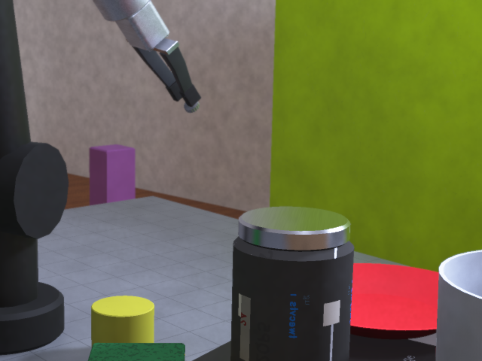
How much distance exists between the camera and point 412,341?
30.47 inches

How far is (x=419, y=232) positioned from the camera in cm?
132.5

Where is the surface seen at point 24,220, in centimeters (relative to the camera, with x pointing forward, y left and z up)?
(71.0, 17.6, -3.3)

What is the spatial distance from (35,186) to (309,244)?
248 millimetres

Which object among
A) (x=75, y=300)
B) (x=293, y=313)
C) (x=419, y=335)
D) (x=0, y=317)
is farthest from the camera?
(x=75, y=300)

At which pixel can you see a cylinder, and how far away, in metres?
(123, 320), 0.695 metres

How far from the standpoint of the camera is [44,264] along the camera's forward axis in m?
0.985

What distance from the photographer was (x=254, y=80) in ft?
13.690

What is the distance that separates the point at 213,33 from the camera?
14.121 feet

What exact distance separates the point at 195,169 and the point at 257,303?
389.8 cm

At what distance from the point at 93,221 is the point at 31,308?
0.459 metres

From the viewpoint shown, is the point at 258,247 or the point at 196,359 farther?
the point at 196,359

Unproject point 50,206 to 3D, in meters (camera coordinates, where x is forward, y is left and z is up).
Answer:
(0.744, 0.162, -0.022)

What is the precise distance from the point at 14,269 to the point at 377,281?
0.376 m

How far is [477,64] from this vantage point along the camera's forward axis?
1219 millimetres

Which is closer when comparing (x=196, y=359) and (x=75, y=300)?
(x=196, y=359)

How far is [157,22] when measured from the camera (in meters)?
1.003

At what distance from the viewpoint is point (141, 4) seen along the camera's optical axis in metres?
0.974
